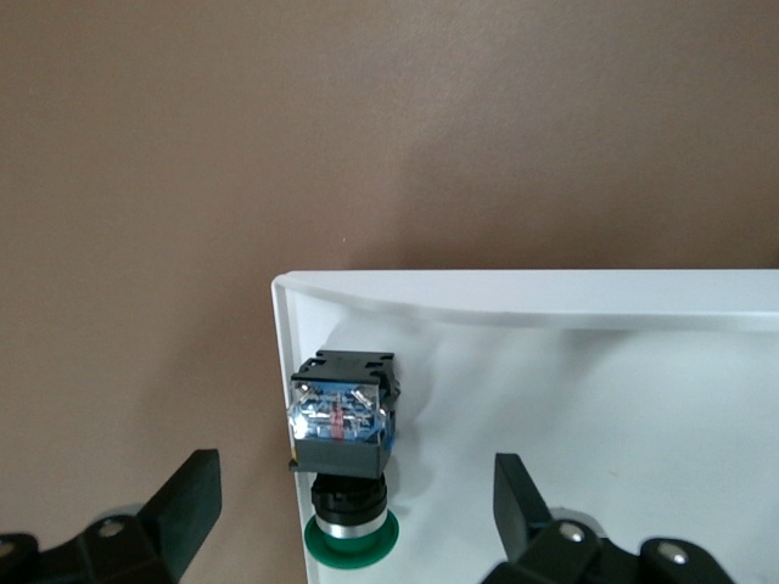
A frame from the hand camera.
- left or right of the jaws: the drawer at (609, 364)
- right
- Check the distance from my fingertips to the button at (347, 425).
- 32 millimetres
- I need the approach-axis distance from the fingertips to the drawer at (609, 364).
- 38 millimetres
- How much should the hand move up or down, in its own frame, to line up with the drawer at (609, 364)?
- 25 millimetres up
